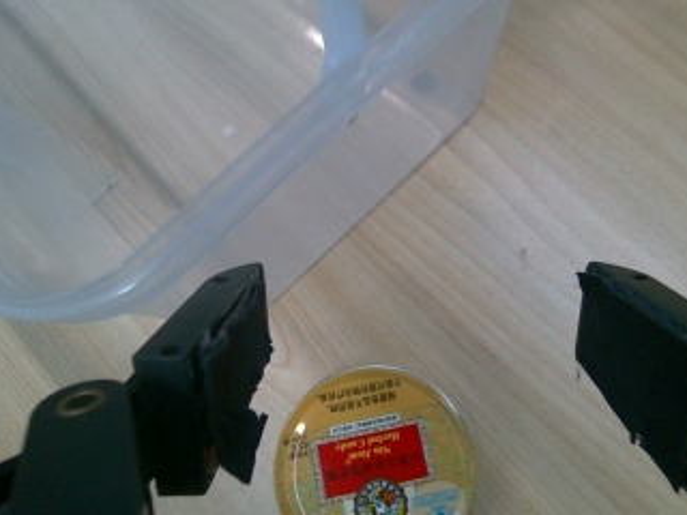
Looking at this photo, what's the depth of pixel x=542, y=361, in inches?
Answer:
That's 7.1 in.
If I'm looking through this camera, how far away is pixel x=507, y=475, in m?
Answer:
0.172 m, roughly.
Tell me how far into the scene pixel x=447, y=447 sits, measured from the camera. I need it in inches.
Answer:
6.2 in or so.
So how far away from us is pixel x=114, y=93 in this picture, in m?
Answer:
About 0.236 m.
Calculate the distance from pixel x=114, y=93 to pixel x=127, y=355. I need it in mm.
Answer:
roughly 127 mm
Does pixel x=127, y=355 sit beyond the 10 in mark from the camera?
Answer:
No.
